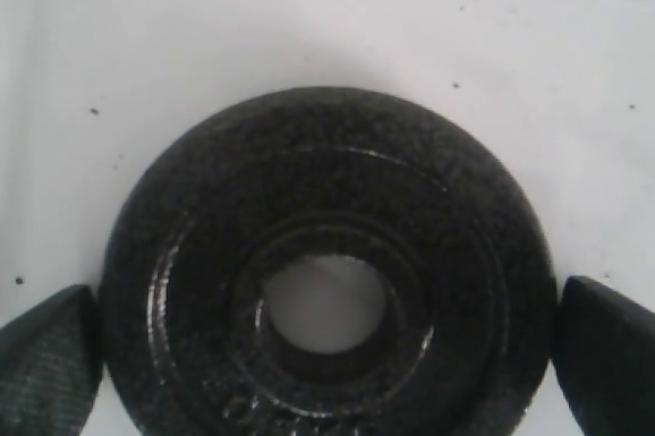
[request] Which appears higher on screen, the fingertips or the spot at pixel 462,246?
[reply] the spot at pixel 462,246
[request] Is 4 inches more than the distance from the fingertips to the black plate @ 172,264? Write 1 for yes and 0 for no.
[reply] 1
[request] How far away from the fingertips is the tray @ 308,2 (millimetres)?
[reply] 67 millimetres
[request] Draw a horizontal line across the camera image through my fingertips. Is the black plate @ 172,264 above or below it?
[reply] above
